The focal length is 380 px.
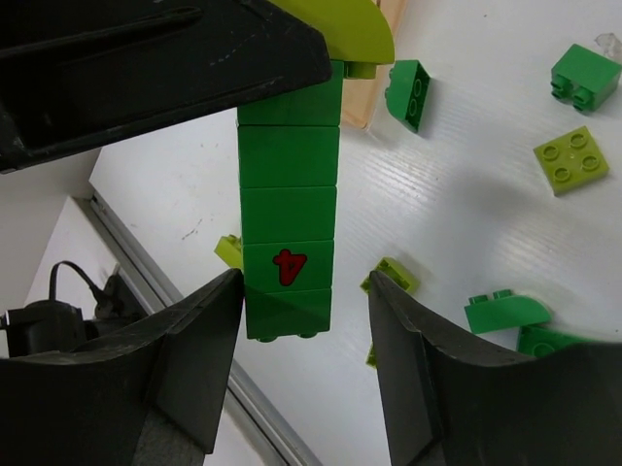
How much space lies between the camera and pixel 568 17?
263mm

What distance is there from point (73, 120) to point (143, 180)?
46.7 centimetres

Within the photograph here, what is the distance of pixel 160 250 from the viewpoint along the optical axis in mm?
483

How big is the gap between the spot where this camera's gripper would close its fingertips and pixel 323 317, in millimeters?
17

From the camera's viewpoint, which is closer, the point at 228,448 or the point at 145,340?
the point at 145,340

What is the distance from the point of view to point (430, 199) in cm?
30.3

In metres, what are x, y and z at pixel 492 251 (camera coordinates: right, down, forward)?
(0.125, 0.016, 0.274)

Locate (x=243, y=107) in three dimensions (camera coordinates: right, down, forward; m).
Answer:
(-0.022, -0.036, 0.112)

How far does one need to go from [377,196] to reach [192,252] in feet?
0.787

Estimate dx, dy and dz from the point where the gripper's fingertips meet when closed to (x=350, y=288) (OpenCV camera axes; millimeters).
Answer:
(33, 32, 184)

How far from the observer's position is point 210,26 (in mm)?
97

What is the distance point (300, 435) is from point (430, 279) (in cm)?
18.7

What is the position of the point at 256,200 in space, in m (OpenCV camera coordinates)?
(-0.020, -0.009, 0.121)

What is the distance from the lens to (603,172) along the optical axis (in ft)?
0.753

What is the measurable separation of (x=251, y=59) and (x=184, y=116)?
0.92 inches

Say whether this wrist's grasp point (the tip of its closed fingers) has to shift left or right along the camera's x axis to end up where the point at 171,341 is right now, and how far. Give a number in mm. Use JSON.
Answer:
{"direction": "left", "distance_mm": 25}

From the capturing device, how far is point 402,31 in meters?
0.331

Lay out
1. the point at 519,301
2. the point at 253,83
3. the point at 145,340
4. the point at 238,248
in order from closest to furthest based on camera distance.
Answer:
1. the point at 145,340
2. the point at 253,83
3. the point at 519,301
4. the point at 238,248

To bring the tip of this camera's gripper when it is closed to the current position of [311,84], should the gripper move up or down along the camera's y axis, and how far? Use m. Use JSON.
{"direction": "up", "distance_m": 0.059}

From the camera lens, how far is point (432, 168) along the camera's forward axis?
30.4 centimetres

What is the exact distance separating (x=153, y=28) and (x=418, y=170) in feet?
0.818

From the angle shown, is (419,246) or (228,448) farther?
(228,448)

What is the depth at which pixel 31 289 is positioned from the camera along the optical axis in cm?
65.6

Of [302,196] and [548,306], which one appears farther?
[548,306]

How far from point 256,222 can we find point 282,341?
0.267 metres

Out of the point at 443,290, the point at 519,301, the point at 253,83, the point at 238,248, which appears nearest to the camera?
the point at 253,83

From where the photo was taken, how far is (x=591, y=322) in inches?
9.40
